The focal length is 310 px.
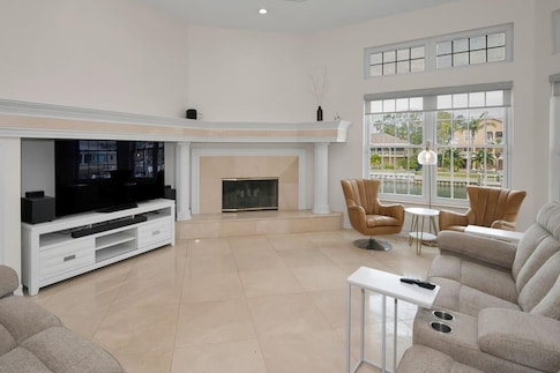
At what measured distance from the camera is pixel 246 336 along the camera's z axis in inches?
90.5

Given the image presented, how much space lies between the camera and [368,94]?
502 cm

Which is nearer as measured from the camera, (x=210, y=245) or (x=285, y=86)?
(x=210, y=245)

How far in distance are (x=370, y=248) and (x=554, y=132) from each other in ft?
8.66

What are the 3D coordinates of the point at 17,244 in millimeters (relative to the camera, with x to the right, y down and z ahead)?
(-2379, 515, 2654)

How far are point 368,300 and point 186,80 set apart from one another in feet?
13.3

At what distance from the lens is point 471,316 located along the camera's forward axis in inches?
67.7

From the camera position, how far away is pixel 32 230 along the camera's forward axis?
270 centimetres

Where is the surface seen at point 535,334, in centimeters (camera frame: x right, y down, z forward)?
(104, 60, 141)

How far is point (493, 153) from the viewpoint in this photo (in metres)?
4.54

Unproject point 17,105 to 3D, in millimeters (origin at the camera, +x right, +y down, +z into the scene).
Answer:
(-2333, -720, 2508)

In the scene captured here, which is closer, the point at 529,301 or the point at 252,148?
the point at 529,301

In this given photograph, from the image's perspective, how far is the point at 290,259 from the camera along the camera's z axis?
3887mm

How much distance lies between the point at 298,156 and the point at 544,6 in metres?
3.75

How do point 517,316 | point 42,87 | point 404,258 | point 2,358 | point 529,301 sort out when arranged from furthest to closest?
point 404,258
point 42,87
point 529,301
point 517,316
point 2,358

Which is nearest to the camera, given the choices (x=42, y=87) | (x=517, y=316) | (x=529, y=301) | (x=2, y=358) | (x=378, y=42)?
(x=2, y=358)

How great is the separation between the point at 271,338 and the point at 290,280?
1.02m

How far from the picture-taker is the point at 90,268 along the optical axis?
126 inches

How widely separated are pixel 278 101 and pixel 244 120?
0.72 m

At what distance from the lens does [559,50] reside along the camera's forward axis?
382cm

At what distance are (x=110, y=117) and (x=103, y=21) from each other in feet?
4.25

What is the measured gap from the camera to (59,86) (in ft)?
10.4
